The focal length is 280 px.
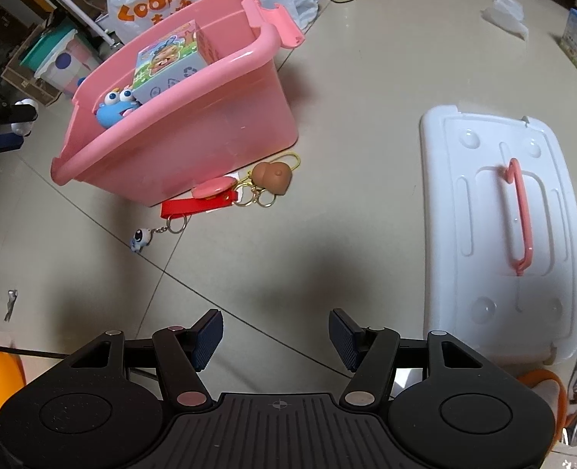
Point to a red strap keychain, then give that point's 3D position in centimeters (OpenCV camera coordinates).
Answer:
(198, 206), at (-11.0, -3.5, 33.9)

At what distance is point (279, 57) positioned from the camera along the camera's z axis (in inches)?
15.50

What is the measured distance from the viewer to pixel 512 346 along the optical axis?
18.9 cm

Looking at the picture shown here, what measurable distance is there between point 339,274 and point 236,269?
0.111 meters

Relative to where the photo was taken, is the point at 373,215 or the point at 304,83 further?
the point at 304,83

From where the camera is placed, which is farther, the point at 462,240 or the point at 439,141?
the point at 439,141

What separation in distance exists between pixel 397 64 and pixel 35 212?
2.807ft

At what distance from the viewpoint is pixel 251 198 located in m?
0.326

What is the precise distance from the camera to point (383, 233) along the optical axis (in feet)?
0.897

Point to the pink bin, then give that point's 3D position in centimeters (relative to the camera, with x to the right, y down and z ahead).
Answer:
[183,141], at (-10.4, -9.3, 26.1)

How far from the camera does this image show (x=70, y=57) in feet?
1.678

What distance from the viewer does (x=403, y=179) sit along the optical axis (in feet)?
0.927

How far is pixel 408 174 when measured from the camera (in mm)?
283

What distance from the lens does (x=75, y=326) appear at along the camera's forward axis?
0.367 m

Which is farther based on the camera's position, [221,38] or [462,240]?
[221,38]

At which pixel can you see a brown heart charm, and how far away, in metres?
[273,176], 0.297 metres

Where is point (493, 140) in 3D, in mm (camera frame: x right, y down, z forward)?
(230, -107, 248)

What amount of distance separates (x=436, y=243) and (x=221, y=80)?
9.04 inches

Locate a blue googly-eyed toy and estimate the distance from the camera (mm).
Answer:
(116,107), 238 mm

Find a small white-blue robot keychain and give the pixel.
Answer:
[143, 238]

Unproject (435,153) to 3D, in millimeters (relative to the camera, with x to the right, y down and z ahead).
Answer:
(154, -86, 263)

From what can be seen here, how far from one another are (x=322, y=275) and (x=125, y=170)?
23.9cm
